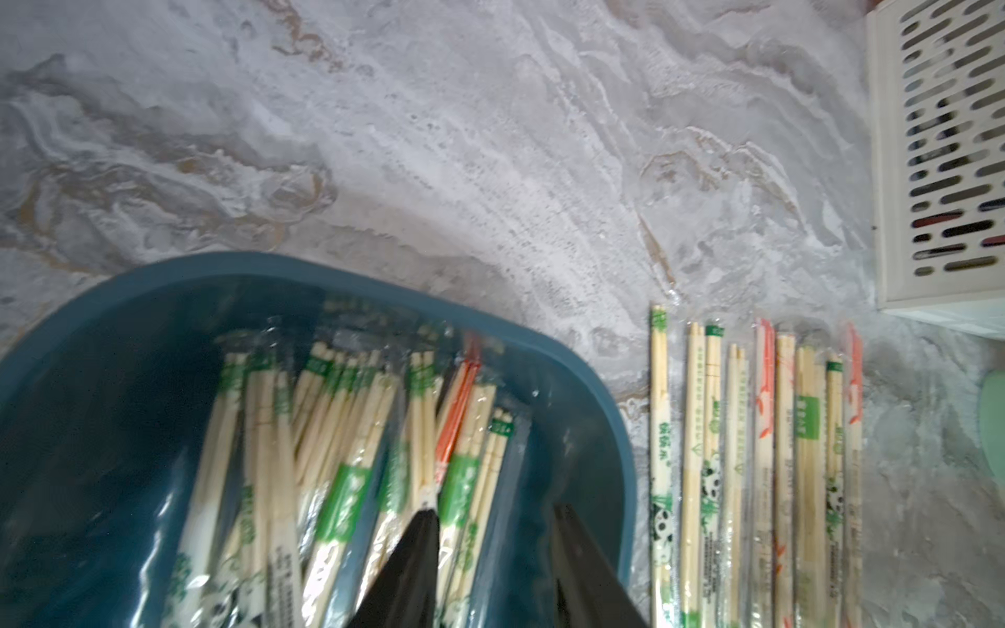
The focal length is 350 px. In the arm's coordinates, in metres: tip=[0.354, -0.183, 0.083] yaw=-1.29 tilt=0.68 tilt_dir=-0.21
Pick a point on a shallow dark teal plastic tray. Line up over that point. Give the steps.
Shallow dark teal plastic tray: pixel (110, 376)
Going straight down, the gripper lands at: (445, 465)
Error right in the picture ≈ -0.096 m
Error up in the picture ≈ 0.037 m
Picture right, in the arm's axes = (cos(yaw), sin(yaw)) = (cos(-1.29), sin(-1.29)) = (0.277, -0.961)
Picture up, in the arm's axes = (-sin(yaw), cos(yaw)) = (0.961, 0.277)
Move = error right × picture right + error up × picture up = -0.096 × (0.277, -0.961) + 0.037 × (0.961, 0.277) = (0.009, 0.103) m
New position = tip + move = (0.354, -0.183) + (0.009, 0.103) = (0.363, -0.080) m
Length of the move = √(0.009² + 0.103²) = 0.103 m
Lined up before moving (within 0.02 m)? 0.103 ≥ 0.02, so no
